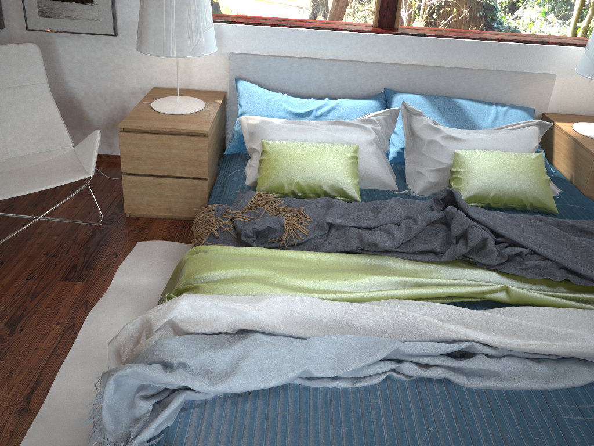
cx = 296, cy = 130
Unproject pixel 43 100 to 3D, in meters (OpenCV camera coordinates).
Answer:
(-1.32, -0.16, 2.63)

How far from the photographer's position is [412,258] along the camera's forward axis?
178 centimetres

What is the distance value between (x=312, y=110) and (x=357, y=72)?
1.31 feet

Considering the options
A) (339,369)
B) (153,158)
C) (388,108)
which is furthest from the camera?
(388,108)

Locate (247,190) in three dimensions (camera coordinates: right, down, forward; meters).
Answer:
(-0.23, 0.27, 2.33)

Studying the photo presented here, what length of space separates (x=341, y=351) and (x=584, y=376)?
26.8 inches

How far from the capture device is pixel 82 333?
1845 mm

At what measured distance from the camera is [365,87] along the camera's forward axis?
9.62 ft

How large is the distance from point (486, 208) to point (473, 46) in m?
1.02

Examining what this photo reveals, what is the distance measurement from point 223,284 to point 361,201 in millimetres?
912

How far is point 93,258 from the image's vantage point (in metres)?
2.28

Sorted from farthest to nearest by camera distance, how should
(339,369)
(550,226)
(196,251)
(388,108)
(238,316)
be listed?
(388,108) > (550,226) > (196,251) > (238,316) > (339,369)

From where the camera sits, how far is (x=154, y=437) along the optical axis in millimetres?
1218

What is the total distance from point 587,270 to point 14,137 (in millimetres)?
2576

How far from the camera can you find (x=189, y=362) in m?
1.29

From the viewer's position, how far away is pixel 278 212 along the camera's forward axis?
2012 millimetres

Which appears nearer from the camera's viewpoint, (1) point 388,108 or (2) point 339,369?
(2) point 339,369

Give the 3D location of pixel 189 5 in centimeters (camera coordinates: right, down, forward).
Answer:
(-50, -59, 236)

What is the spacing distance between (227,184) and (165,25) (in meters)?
0.80

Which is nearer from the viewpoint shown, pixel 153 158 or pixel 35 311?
pixel 35 311

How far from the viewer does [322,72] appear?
114 inches

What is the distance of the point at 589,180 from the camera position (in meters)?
2.47

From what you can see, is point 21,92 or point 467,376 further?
point 21,92
